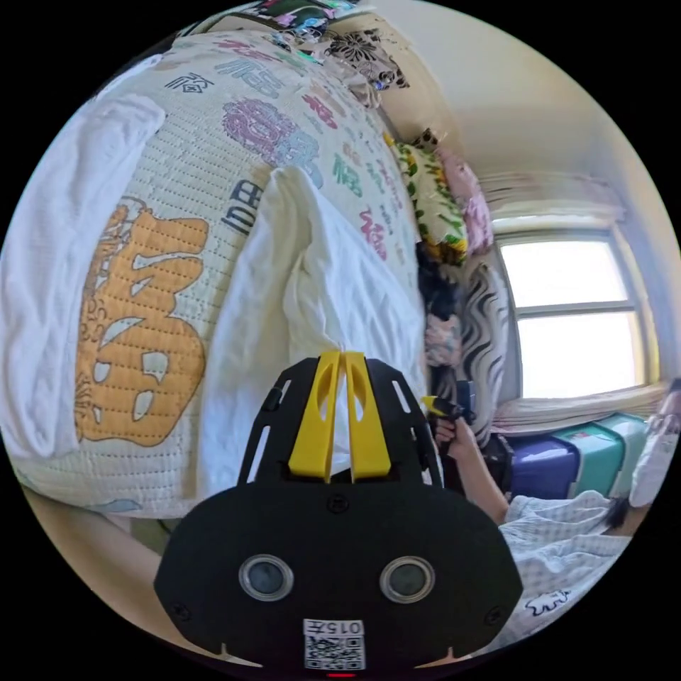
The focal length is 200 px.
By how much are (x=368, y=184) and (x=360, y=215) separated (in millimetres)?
184

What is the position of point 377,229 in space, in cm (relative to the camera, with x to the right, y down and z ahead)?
(8.5, -29.8, 44.9)

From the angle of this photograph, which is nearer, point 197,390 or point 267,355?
point 197,390

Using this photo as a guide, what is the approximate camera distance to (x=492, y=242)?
1.329 metres

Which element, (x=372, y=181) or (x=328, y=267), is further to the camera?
(x=372, y=181)

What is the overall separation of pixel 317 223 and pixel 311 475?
25.6 cm

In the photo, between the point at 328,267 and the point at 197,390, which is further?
the point at 328,267

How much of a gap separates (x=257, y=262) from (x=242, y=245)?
0.024 metres

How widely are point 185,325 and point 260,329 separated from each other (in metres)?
0.071

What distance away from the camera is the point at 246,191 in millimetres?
168

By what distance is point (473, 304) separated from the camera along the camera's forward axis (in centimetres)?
100.6

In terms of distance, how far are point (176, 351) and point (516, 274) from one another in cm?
237.3

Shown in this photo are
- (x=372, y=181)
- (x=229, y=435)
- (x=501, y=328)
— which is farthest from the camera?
(x=501, y=328)

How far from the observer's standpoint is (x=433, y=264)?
0.902 m

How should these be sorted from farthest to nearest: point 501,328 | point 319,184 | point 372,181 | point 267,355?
point 501,328 > point 372,181 > point 319,184 > point 267,355

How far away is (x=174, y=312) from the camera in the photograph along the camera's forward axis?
0.401 feet

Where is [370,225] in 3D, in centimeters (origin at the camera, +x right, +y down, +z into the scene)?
(6.5, -29.2, 42.2)

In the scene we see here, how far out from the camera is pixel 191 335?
5.27 inches

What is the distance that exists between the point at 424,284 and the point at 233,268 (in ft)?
2.775

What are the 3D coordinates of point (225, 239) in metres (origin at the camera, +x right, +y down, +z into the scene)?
(-0.113, -0.104, 0.156)

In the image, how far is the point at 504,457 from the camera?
62.7cm

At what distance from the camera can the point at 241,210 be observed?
0.545ft

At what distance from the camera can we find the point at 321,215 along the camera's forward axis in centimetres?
22.0
